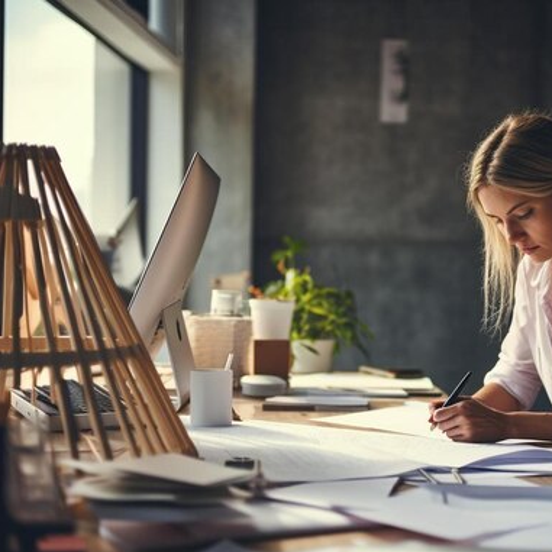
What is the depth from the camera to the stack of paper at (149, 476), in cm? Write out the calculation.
Opposite edges: (76, 481), (254, 480)
Physical size across the view: about 19.2 cm
Size in pixels = sqrt((254 - 76)^2 + (481 - 480)^2) = 178 px
Focal length: about 990 px
Distance from the camera = focal length * physical size / size in pixels = 990 * 19.2 / 178 = 106.8 cm
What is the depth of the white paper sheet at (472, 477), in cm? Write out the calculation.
Opposite edges: (406, 478), (525, 478)
Physical size across the view: about 16.0 cm
Size in pixels = 525 - 406 = 119 px
Distance from the camera = focal length * physical size / size in pixels = 990 * 16.0 / 119 = 133.1 cm
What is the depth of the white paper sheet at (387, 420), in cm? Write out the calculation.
Opposite edges: (312, 421), (447, 438)
Physical size across the view: about 26.2 cm
Size in pixels = sqrt((447 - 312)^2 + (438 - 421)^2) = 136 px
Distance from the camera = focal length * physical size / size in pixels = 990 * 26.2 / 136 = 190.7 cm
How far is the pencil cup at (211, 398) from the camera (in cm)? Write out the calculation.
Opposite edges: (211, 368), (211, 427)
Physical size across the view: about 10.5 cm
Size in pixels = 427 - 368 = 59 px
Distance from the camera = focal length * physical size / size in pixels = 990 * 10.5 / 59 = 176.2 cm
